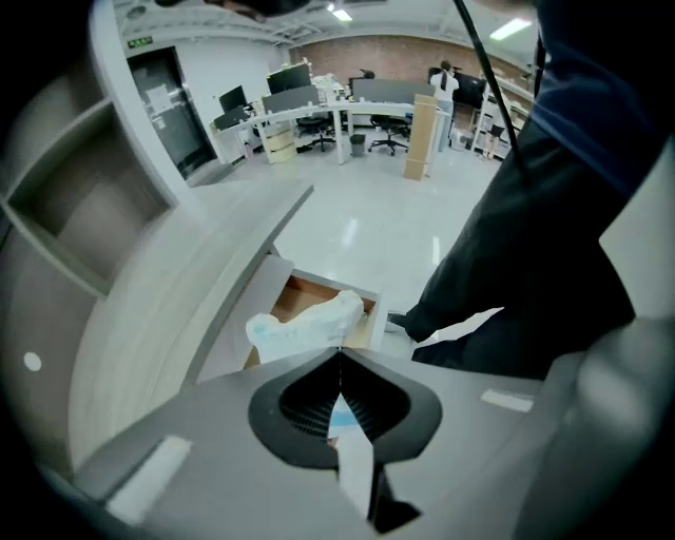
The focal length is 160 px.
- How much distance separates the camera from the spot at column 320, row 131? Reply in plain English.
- About 2.18 metres.
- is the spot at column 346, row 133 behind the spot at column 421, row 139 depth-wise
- Yes
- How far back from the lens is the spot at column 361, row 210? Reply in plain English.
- Estimated at 1.26 metres.
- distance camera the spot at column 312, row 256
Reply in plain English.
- Its depth is about 1.04 metres.
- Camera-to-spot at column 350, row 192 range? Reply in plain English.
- 1.42 metres or so.
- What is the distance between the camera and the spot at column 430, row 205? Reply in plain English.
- Depth: 1.24 metres.
